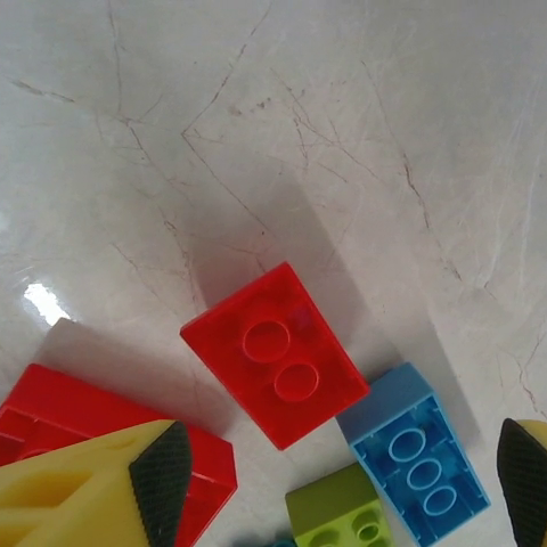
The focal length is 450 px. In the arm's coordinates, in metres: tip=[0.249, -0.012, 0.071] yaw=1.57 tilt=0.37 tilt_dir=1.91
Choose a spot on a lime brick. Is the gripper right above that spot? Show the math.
Lime brick: pixel (342, 512)
Where the gripper would land: (302, 366)
Offset right in the picture ≈ 0.013 m
Offset up in the picture ≈ -0.063 m
Picture right, in the arm's axes = (cos(yaw), sin(yaw)) = (cos(1.57), sin(1.57)) = (0.001, 1.000)
Picture up, in the arm's axes = (-sin(yaw), cos(yaw)) = (-1.000, 0.001)
Move = offset right · picture right + offset up · picture up = 0.013 · (0.001, 1.000) + (-0.063) · (-1.000, 0.001) = (0.063, 0.013) m
Target = tip + move = (0.249, -0.012) + (0.063, 0.013) = (0.312, 0.001) m
Length of the move = √(0.063² + 0.013²) = 0.064 m
Lined up (within 0.02 m)? 0.064 ≥ 0.02, so no
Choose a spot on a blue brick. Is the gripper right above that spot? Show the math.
Blue brick: pixel (416, 456)
Where the gripper would land: (302, 366)
Offset right in the picture ≈ 0.038 m
Offset up in the picture ≈ -0.042 m
Picture right, in the arm's axes = (cos(yaw), sin(yaw)) = (cos(1.57), sin(1.57)) = (0.001, 1.000)
Picture up, in the arm's axes = (-sin(yaw), cos(yaw)) = (-1.000, 0.001)
Move = offset right · picture right + offset up · picture up = 0.038 · (0.001, 1.000) + (-0.042) · (-1.000, 0.001) = (0.042, 0.038) m
Target = tip + move = (0.249, -0.012) + (0.042, 0.038) = (0.291, 0.026) m
Length of the move = √(0.042² + 0.038²) = 0.057 m
Lined up (within 0.02 m)? 0.057 ≥ 0.02, so no
